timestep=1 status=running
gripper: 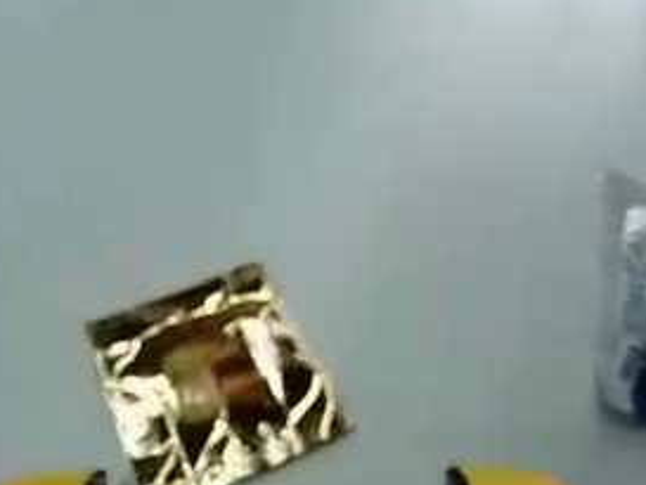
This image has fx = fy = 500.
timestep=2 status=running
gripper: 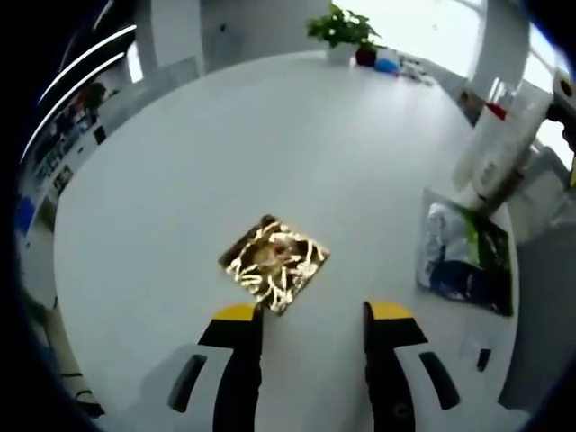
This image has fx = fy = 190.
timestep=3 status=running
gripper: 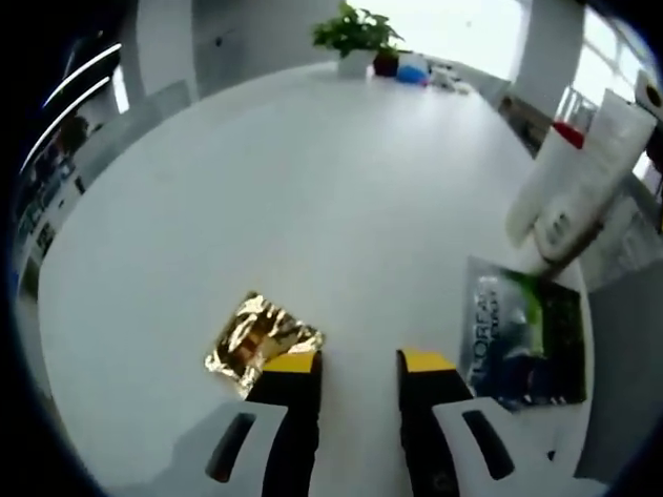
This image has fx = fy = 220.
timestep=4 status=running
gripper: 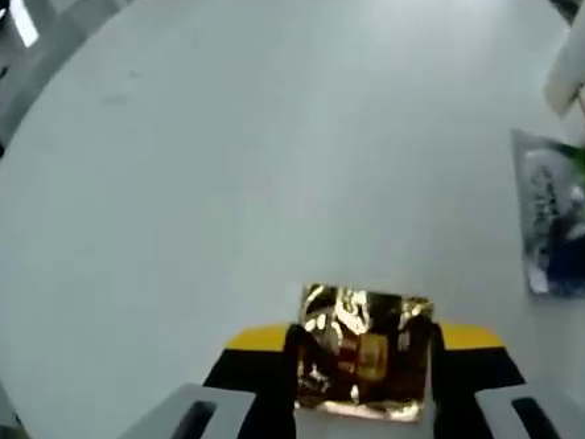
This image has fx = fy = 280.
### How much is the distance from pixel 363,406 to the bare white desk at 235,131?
18.4 centimeters

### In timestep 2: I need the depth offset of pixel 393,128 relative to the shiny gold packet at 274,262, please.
13.0 centimeters

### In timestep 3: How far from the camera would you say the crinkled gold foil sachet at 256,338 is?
12.7 centimeters

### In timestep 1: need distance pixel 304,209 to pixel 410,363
6.8 centimeters

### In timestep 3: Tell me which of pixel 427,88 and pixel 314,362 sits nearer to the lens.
pixel 314,362

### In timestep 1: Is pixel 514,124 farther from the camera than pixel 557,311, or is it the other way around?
pixel 514,124

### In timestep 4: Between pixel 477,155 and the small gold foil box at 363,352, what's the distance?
13.5 centimeters

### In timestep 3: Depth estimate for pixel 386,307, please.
13.8 centimeters

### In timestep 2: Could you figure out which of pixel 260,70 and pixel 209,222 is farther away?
pixel 260,70

